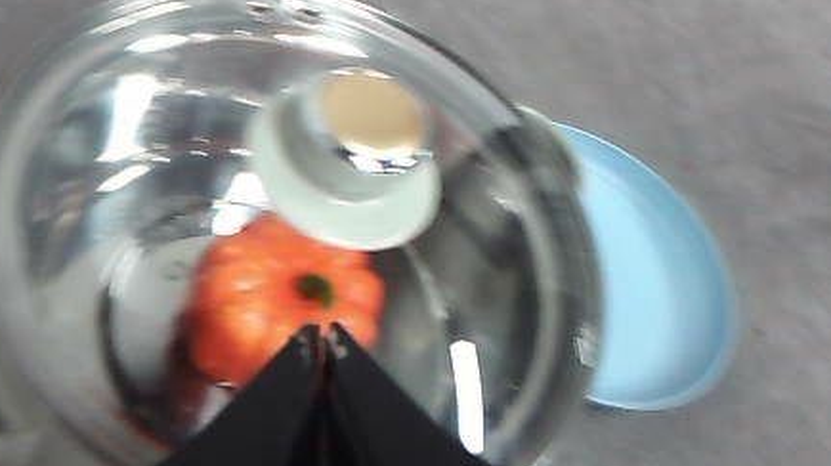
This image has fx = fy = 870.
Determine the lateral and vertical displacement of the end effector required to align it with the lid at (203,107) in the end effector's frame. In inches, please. Left: 2.2 inches / down: 1.6 inches.
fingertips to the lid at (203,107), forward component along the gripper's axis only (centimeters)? Approximately 27.5 centimeters.
